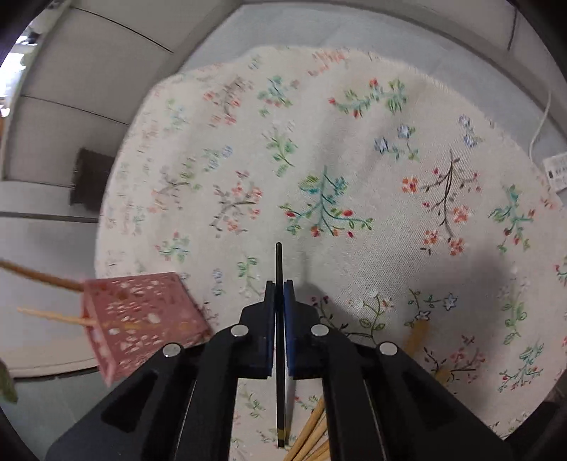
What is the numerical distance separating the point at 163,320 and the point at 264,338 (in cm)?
12.0

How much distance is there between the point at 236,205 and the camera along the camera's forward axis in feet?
0.546

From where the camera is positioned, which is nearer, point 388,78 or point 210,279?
point 388,78

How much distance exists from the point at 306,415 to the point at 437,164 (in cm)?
20.1

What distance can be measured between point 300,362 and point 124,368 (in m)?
0.127

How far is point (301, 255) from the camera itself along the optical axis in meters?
0.139

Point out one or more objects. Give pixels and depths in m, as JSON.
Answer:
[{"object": "black chopstick", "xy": [279, 262], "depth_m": 0.131}, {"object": "pink basket", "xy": [141, 312], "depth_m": 0.139}, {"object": "cloth", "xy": [354, 177], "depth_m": 0.123}]

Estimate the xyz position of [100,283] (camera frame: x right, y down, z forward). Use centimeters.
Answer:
(-13.9, 3.8, 12.4)

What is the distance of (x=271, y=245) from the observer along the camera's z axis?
0.149 meters

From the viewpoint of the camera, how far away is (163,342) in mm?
135

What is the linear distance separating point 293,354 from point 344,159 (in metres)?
0.111

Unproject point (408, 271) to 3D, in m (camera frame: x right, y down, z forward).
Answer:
(0.073, 0.021, 0.107)

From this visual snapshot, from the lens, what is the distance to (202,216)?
18.5 cm

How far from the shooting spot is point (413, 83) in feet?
0.324

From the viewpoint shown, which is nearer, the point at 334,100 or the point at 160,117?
the point at 334,100

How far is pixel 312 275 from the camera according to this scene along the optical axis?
0.443 feet

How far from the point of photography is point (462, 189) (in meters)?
0.091

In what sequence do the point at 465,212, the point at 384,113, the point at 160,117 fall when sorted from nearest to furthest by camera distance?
the point at 465,212 → the point at 384,113 → the point at 160,117
